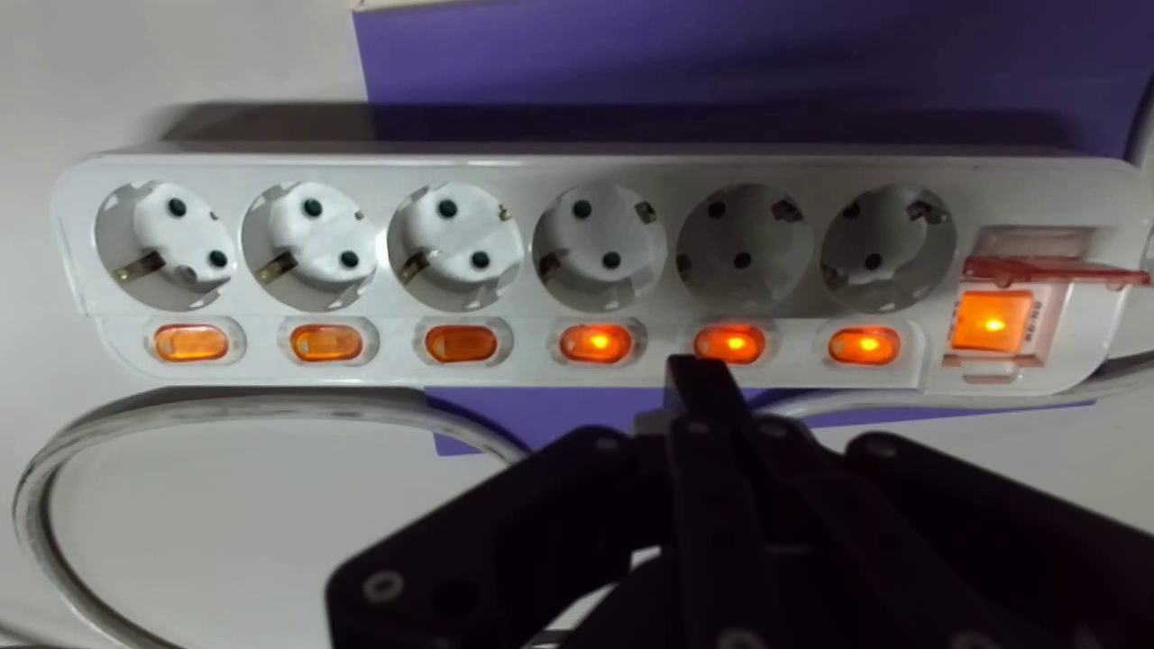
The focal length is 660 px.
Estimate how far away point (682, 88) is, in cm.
21.2
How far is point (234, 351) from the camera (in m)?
0.206
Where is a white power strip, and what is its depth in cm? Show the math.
Location: (795, 246)
Endpoints: (66, 261), (962, 273)
Size in pixels = √((962 − 66)² + (273 − 261)²) = 896 px
True size ≈ 26.3 cm
Distance from the camera = focal length × true size / size in pixels = 660 × 26.3 / 896 = 19.4 cm
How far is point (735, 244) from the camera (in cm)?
21.0
